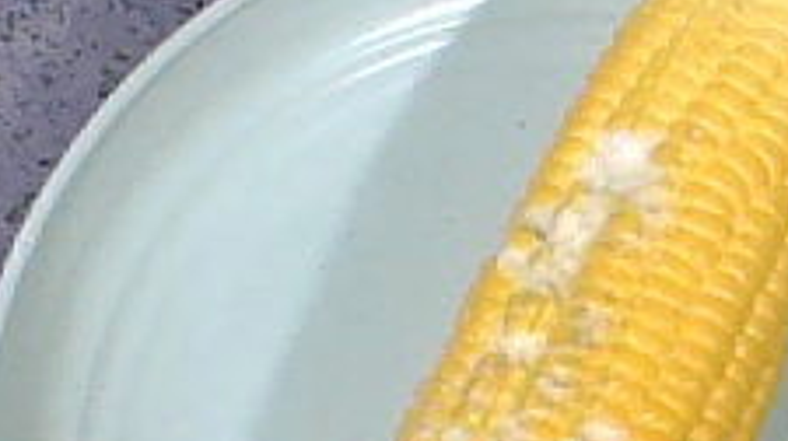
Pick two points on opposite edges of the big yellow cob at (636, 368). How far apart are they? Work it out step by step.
True size: about 4.7 cm
Opposite edges: (469, 298), (763, 422)
Size in the image = sqrt((763 - 469)^2 + (422 - 298)^2) = 319 px
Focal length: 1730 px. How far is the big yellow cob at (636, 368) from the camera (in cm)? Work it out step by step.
Depth = focal length * true size / size in the image = 1730 * 4.7 / 319 = 25.5 cm
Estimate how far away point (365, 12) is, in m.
0.30
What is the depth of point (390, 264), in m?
0.30
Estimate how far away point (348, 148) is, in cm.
30.0
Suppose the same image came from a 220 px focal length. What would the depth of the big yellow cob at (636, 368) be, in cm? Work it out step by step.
Depth = focal length * true size / size in the image = 220 * 4.7 / 319 = 3.2 cm
